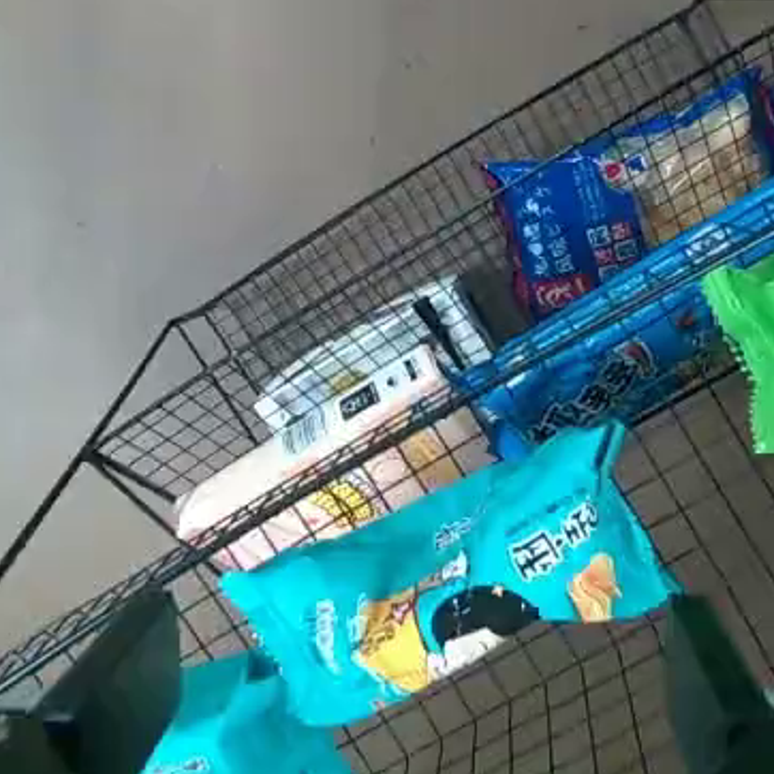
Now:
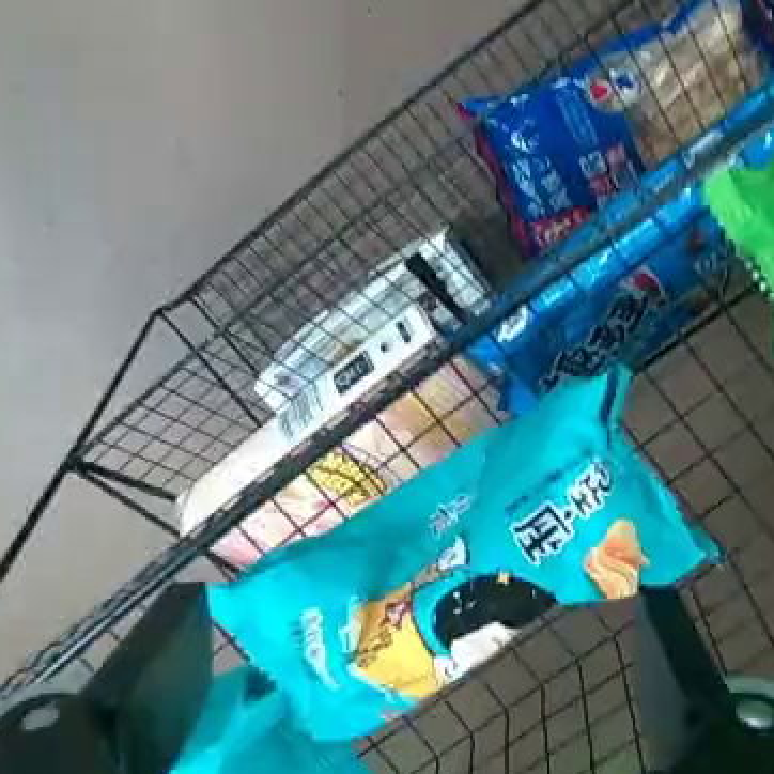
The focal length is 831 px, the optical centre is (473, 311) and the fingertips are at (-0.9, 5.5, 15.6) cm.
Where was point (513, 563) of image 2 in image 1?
[507, 579]
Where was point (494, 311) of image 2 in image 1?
[500, 363]
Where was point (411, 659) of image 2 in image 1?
[408, 653]
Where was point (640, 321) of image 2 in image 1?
[628, 386]
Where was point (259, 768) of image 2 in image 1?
[252, 744]
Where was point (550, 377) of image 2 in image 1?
[539, 427]
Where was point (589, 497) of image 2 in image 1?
[578, 529]
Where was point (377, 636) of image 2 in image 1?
[381, 629]
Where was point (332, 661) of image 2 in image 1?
[338, 648]
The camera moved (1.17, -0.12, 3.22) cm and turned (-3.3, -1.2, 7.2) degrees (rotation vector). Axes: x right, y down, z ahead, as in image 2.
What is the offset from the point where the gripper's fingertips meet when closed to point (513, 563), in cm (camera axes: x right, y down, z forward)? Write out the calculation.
In image 1: (507, 579)
Lens distortion: small
Corrected for the turn = (507, 579) rotated by (3.3, 1.2, -7.2) degrees = (554, 520)
Shift in y = 520 - 563 = -43 px
Pixels from centre = 520 - 311 = 209 px
Depth = (focal length · move down - pixels from centre · move ahead) / shift = (831 · (-0.12) - 209 · 3.22) / (-43) = (-99.72 - 672.98) / (-43) = -772.7 / (-43) = 18.0 cm
Right of the camera = (x - centre x) · depth / focal length = (513 - 473) · 18.0 / 831 = 0.9 cm
Down from the camera = (y - centre y) · depth / focal length = (563 - 311) · 18.0 / 831 = 5.5 cm
Offset = (right, down, depth) - fingertips = (0.9, 5.5, 18.0) - (-0.9, 5.5, 15.6) = (1.8, 0.0, 2.4) cm
Would closing now pinch that exact spot? no
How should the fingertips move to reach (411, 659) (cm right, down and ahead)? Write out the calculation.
In image 1: (408, 653)
Lens distortion: small
Corrected for the turn = (408, 653) rotated by (3.3, 1.2, -7.2) degrees = (466, 602)
Shift in y = 602 - 659 = -57 px
Pixels from centre = 602 - 311 = 291 px
Depth = (focal length · move down - pixels from centre · move ahead) / shift = (831 · (-0.12) - 291 · 3.22) / (-57) = (-99.72 - 937.02) / (-57) = -1036.74 / (-57) = 18.2 cm
Right of the camera = (x - centre x) · depth / focal length = (411 - 473) · 18.2 / 831 = -1.4 cm
Down from the camera = (y - centre y) · depth / focal length = (659 - 311) · 18.2 / 831 = 7.6 cm
Offset = (right, down, depth) - fingertips = (-1.4, 7.6, 18.2) - (-0.9, 5.5, 15.6) = (-0.5, 2.1, 2.6) cm
Would closing now pinch that exact spot? no
